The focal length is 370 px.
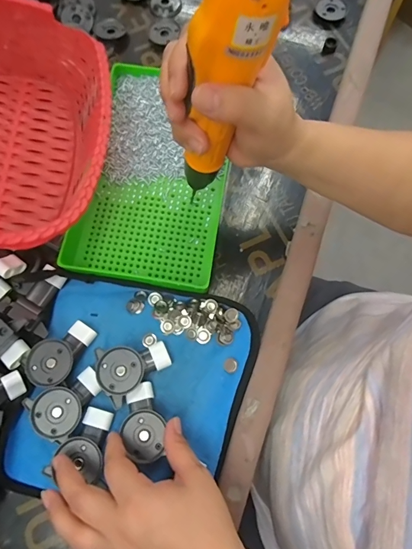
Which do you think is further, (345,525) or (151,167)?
(151,167)

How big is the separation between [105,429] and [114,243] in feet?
0.593

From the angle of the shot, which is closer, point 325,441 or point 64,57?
point 325,441

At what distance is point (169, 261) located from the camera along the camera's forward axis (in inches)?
14.81

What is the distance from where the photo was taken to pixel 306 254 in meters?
0.385

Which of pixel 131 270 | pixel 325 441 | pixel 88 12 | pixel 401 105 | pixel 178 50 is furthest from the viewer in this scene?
pixel 401 105

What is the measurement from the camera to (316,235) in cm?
38.7

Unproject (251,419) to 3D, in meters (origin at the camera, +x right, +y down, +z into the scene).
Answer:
(0.042, 0.133, 0.335)

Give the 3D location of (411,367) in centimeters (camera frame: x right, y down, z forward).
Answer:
(13.9, 6.3, 24.7)

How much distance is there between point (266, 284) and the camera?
0.381m

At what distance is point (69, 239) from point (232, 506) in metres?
0.297

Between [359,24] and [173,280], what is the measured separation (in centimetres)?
41.9

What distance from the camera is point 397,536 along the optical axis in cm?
21.4

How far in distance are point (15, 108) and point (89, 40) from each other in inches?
4.33

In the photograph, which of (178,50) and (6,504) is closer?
(178,50)

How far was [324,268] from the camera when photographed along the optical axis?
1.148m

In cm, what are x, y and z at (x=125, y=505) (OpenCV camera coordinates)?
(-5.6, 16.0, 25.3)

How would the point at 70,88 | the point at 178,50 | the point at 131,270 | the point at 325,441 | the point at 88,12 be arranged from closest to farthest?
the point at 178,50
the point at 325,441
the point at 131,270
the point at 70,88
the point at 88,12

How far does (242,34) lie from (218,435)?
30.8cm

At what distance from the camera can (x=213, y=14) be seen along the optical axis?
170 millimetres

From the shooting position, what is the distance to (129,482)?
10.27 inches

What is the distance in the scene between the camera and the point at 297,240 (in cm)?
38.8

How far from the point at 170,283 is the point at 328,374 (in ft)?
0.572
